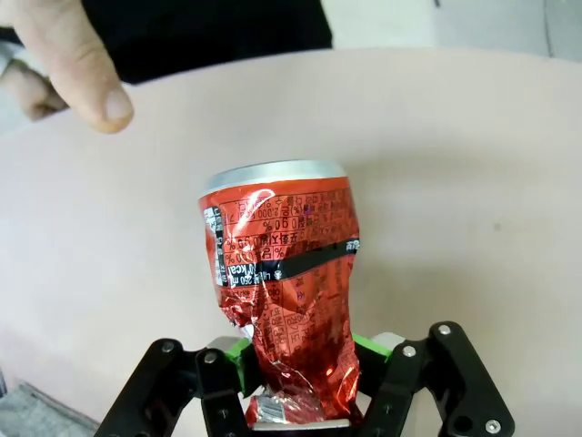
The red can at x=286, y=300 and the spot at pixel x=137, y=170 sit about 15.0 cm from each other.
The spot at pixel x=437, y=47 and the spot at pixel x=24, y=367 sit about 47.3 cm from each other.
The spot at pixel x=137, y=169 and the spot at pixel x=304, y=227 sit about 14.6 cm from each other.
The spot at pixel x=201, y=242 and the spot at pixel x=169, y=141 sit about 6.5 cm from each other.
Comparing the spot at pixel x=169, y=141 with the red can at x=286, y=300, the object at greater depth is the spot at pixel x=169, y=141.
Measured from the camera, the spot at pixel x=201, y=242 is 18.5 cm away.
